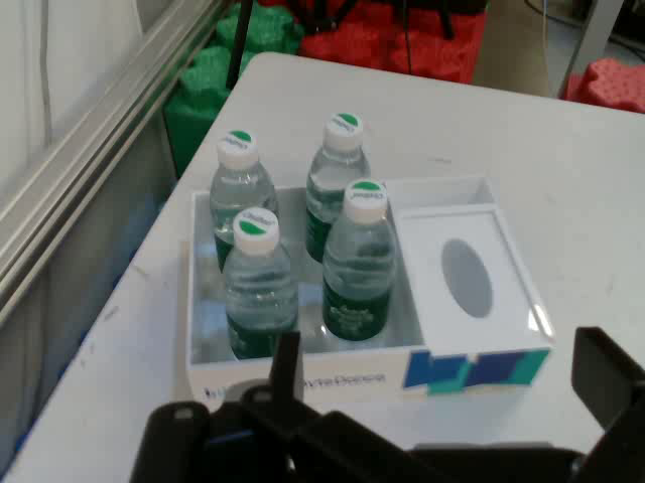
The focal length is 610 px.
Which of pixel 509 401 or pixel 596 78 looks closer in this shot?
pixel 509 401

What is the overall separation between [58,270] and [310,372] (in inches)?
21.30

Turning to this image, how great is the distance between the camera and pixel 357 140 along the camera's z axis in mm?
492

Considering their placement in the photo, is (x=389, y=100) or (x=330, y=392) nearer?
(x=330, y=392)

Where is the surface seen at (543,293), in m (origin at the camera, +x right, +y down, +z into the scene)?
(0.223, 0.053, 0.622)

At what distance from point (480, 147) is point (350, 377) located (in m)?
0.394

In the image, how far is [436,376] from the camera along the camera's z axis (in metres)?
0.518

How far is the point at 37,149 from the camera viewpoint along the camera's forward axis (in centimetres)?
77.2

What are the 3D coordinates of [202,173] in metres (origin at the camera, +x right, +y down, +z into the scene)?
(-0.146, -0.081, 0.735)

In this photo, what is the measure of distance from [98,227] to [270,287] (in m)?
0.606

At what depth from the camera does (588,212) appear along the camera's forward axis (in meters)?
0.699

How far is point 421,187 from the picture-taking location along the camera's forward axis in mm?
625

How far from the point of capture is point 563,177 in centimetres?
73.8

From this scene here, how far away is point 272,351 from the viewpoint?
506 millimetres

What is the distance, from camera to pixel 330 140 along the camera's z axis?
496mm

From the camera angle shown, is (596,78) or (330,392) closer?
(330,392)

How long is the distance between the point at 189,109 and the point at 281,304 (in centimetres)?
57.6
